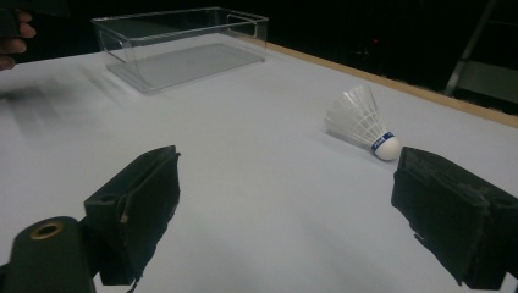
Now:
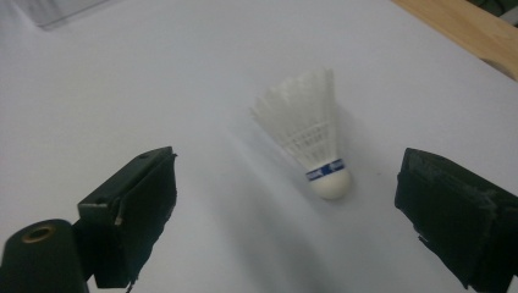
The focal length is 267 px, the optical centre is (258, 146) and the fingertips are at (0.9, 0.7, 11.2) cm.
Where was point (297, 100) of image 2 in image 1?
[353, 103]
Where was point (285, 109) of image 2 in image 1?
[347, 110]
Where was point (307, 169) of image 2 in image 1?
[370, 143]
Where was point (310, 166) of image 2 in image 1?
[372, 140]
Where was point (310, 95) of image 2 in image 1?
[360, 99]
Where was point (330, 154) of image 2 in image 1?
[382, 130]
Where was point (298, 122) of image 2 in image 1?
[357, 116]
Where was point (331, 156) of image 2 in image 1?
[383, 131]
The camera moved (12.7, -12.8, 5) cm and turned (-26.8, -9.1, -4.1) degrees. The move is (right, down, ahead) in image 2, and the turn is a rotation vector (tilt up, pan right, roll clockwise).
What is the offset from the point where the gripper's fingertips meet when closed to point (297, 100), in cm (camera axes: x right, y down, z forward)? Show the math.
Same point in image 1: (353, 103)
Lens distortion: small
With the camera's turn undone = (353, 103) rotated by (26.8, 9.1, 4.1) degrees = (442, -47)
Shift in y = -47 - 100 = -147 px
Pixels from centre = -47 - 146 = -193 px
Depth = (focal length * move down - pixels from centre * move ahead) / shift = (267 * (-12.8) - (-193) * 5) / (-147) = (-3417.6 - (-965)) / (-147) = -2452.6 / (-147) = 16.7 cm
Right of the camera = (x - centre x) * depth / focal length = (297 - 258) * 16.7 / 267 = 2.4 cm
Down from the camera = (y - centre y) * depth / focal length = (100 - 146) * 16.7 / 267 = -2.9 cm
From the fingertips = (right, down, depth) - fingertips = (2.4, -2.9, 16.7) - (0.9, 0.7, 11.2) = (1.5, -3.6, 5.5) cm
Is that point where the fingertips would close? no
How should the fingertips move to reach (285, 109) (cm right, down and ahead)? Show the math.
Same point in image 1: (347, 110)
Lens distortion: small
With the camera's turn undone = (347, 110) rotated by (26.8, 9.1, 4.1) degrees = (431, -36)
Shift in x = 431 - 285 = 146 px
Pixels from centre = 431 - 258 = 173 px
Depth = (focal length * move right - pixels from centre * move ahead) / shift = (267 * 12.7 - 173 * 5) / 146 = (3390.9 - 865) / 146 = 2525.9 / 146 = 17.3 cm
Right of the camera = (x - centre x) * depth / focal length = (285 - 258) * 17.3 / 267 = 1.7 cm
Down from the camera = (y - centre y) * depth / focal length = (109 - 146) * 17.3 / 267 = -2.4 cm
From the fingertips = (right, down, depth) - fingertips = (1.7, -2.4, 17.3) - (0.9, 0.7, 11.2) = (0.8, -3.1, 6.1) cm
Is that point where the fingertips would close? no
